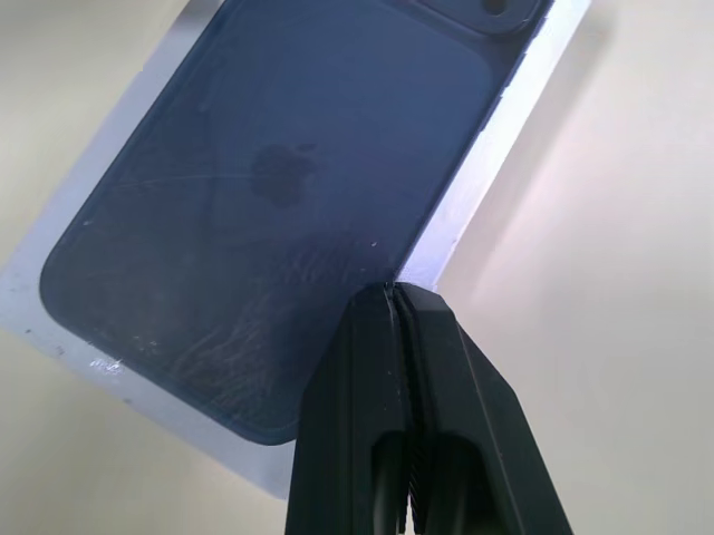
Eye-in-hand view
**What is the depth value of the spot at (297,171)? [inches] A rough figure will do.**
Around 4in

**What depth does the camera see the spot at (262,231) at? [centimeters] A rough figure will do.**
Around 10cm

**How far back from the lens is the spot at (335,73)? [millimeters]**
Around 107mm

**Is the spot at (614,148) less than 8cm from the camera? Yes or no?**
No

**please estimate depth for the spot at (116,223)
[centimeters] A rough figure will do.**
Around 10cm

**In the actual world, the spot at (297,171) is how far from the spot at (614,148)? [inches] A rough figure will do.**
Around 4in

